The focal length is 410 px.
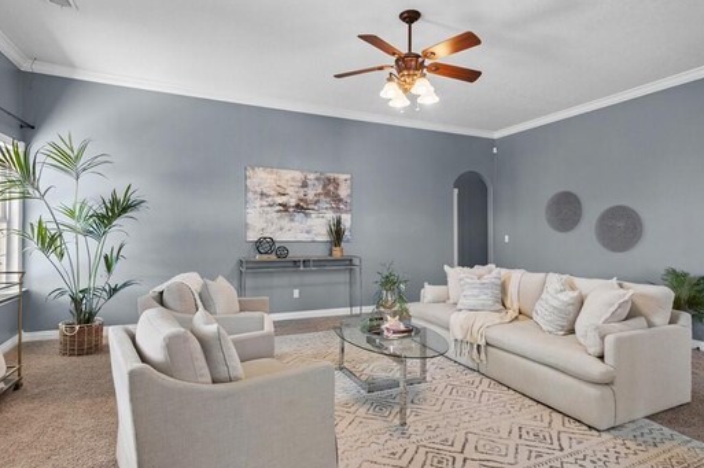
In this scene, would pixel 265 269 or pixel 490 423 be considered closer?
pixel 490 423

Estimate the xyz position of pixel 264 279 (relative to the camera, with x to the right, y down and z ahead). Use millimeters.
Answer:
(-1181, 614, 5548)

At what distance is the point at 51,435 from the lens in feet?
8.27

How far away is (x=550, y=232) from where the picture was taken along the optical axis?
239 inches

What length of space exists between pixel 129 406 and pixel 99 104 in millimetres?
4412

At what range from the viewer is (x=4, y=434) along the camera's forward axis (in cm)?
253

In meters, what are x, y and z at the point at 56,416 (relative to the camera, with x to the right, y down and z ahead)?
(-1.96, 1.21, 2.77)

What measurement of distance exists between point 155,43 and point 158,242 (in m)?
2.26

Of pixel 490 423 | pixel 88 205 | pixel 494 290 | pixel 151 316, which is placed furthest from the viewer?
pixel 88 205

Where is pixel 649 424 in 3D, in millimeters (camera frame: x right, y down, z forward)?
(1924, 1230, 2535)

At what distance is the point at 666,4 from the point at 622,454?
10.6 ft

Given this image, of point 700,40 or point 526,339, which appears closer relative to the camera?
point 526,339

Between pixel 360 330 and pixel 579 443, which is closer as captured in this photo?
pixel 579 443

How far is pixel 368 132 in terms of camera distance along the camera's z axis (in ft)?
20.3

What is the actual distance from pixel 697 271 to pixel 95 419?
226 inches

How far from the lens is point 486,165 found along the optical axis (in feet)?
23.3

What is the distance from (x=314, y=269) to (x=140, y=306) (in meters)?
3.03

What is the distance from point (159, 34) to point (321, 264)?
3285 mm

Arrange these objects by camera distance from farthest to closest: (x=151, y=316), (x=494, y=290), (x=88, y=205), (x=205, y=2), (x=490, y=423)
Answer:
(x=88, y=205), (x=494, y=290), (x=205, y=2), (x=490, y=423), (x=151, y=316)

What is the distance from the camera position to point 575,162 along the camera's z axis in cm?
568

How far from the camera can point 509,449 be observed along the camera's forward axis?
2.28m

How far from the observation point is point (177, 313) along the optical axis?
8.79ft

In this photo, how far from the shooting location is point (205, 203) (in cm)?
525
